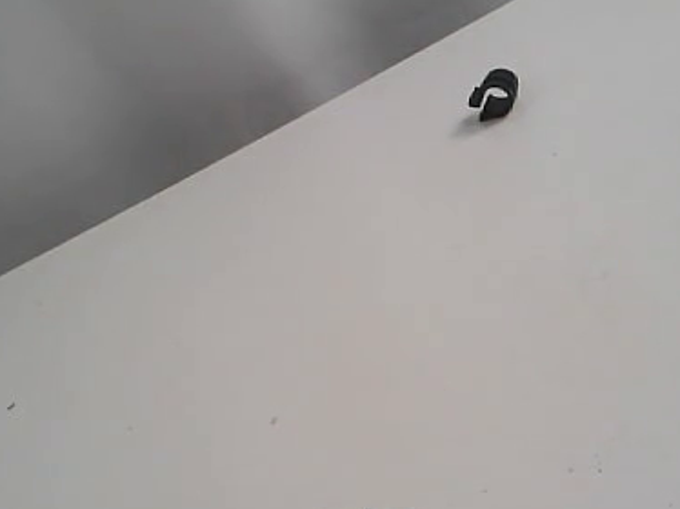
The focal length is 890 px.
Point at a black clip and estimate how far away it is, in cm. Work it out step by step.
Pixel: (497, 97)
Endpoints: (478, 113), (515, 76)
Apparent span = √((515 - 478)² + (113 - 76)²) = 52 px
True span ≈ 2.9 cm
Distance from the camera = focal length · true span / apparent span = 890 · 2.9 / 52 = 49.6 cm
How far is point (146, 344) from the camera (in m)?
0.50
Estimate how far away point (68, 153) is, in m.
0.67
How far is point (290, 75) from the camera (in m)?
0.68
